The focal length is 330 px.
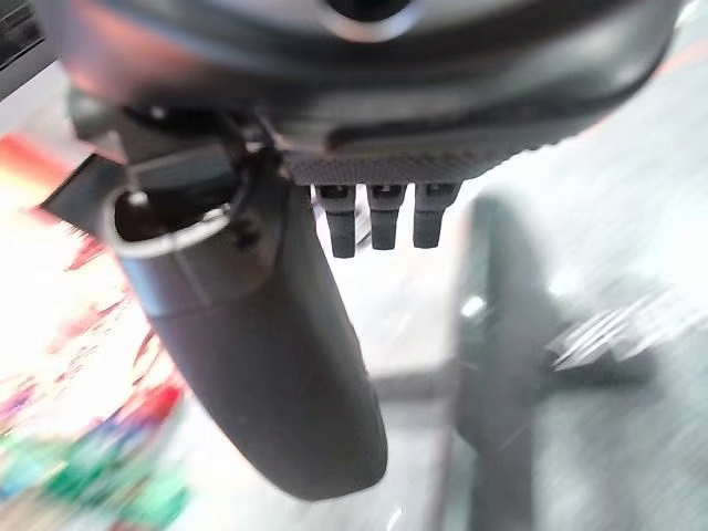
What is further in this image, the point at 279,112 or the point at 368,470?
the point at 368,470

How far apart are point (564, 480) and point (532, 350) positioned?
0.070 m

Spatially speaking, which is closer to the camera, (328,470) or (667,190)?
(328,470)

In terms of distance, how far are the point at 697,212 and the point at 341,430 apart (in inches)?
8.12

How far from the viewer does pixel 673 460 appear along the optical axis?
126 mm

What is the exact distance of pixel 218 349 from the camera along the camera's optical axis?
0.088 metres

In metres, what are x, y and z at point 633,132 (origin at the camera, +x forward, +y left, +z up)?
(0.228, -0.193, 0.100)

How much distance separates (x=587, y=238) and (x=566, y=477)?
140 mm

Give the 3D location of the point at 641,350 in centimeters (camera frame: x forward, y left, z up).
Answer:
(15.6, -13.5, -3.4)

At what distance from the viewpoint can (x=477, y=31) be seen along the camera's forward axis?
44 millimetres

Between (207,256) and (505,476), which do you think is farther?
(505,476)

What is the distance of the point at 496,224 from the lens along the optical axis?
0.290 m

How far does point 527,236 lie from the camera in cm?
25.4

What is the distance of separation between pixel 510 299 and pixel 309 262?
0.190m

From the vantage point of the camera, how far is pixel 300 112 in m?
0.051

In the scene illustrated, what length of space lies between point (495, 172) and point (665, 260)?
19.2 cm

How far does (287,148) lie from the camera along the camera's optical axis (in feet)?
0.192

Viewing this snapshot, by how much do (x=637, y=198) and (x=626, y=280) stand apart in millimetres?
58

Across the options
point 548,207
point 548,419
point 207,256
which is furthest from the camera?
point 548,207

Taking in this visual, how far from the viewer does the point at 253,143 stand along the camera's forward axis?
0.199ft

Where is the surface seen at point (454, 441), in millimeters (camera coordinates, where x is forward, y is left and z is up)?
(205, -62, -101)

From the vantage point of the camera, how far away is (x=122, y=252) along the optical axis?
7.1 centimetres

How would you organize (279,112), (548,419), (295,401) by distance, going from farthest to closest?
(548,419), (295,401), (279,112)
